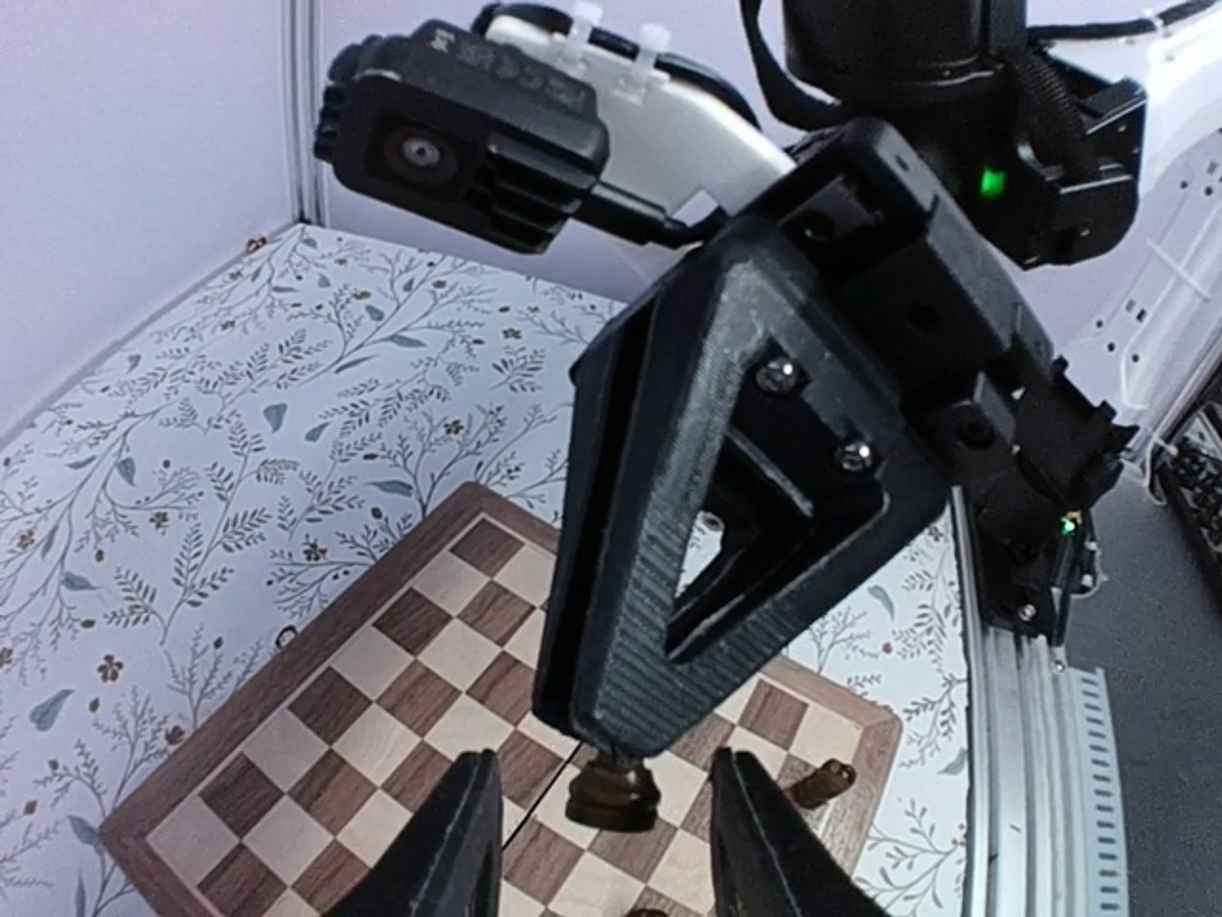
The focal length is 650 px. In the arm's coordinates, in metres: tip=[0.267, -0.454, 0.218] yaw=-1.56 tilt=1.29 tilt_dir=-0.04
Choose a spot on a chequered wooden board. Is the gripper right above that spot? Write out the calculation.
Chequered wooden board: at (294, 788)
Going straight down, the gripper lands at: (607, 779)
Gap right in the image ≈ -0.108 m
Gap up in the image ≈ 0.041 m
Image right, in the arm's axes = (cos(yaw), sin(yaw)) = (cos(-1.56), sin(-1.56)) = (0.011, -1.000)
Image up, in the arm's axes = (-sin(yaw), cos(yaw)) = (1.000, 0.011)
Move = gap right × image right + gap up × image up = -0.108 × (0.011, -1.000) + 0.041 × (1.000, 0.011) = (0.040, 0.108) m
Target = tip + move = (0.267, -0.454) + (0.040, 0.108) = (0.307, -0.346) m
Length of the move = √(0.040² + 0.108²) = 0.115 m
Lined up (within 0.02 m)? 0.115 ≥ 0.02, so no
